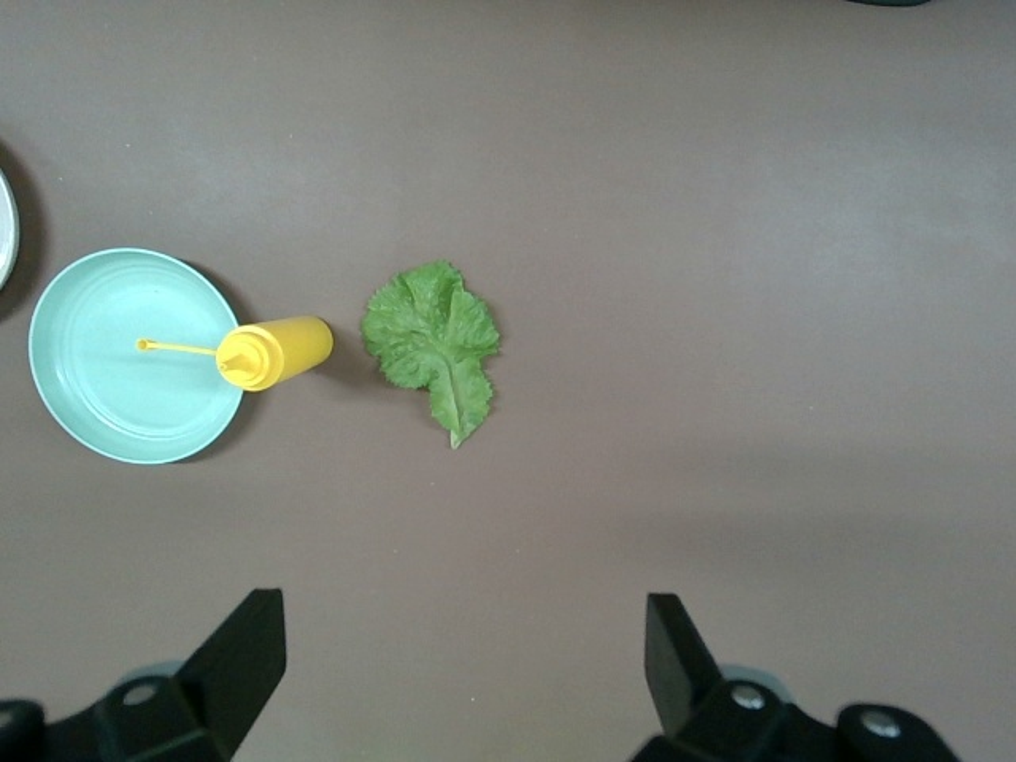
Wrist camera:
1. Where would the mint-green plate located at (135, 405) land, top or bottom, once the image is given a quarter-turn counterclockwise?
bottom
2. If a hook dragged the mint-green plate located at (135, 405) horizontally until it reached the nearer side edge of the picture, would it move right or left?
left
